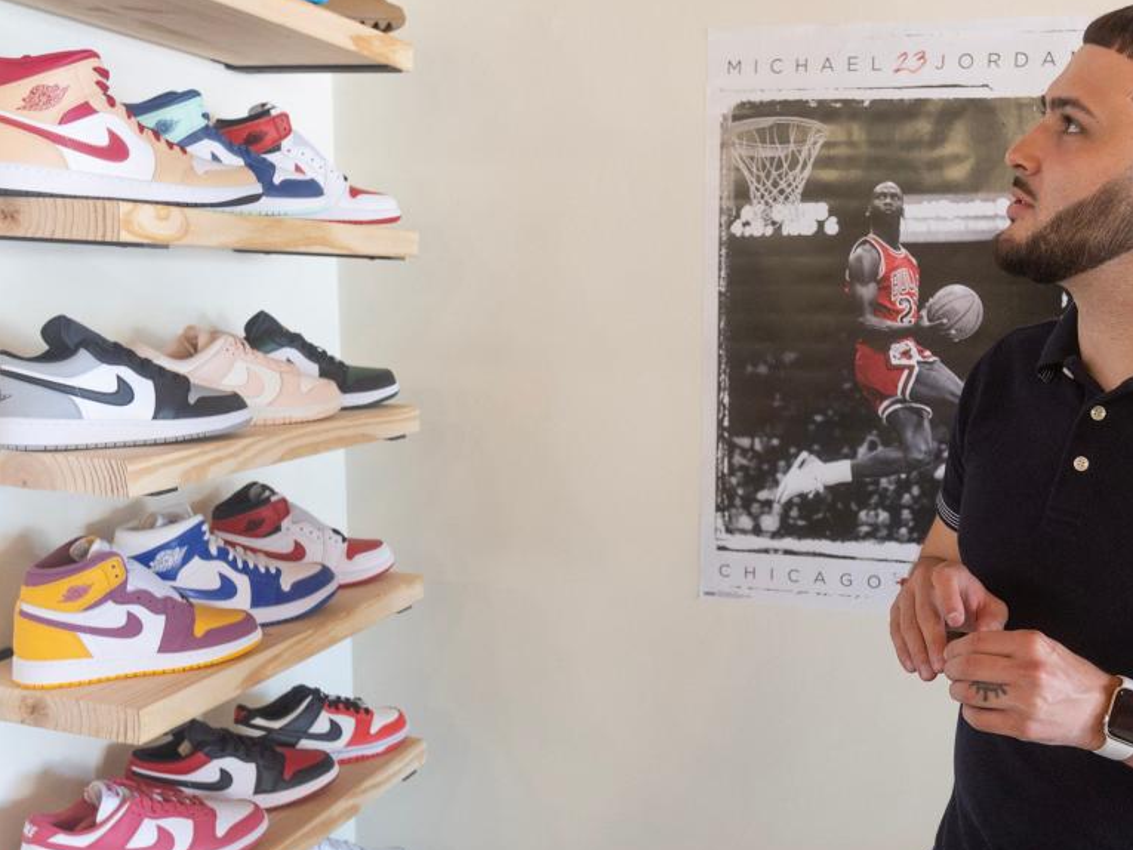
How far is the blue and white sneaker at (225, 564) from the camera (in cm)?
173.1
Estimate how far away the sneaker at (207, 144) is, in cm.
166.7
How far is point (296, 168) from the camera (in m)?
1.79
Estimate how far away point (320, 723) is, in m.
1.99
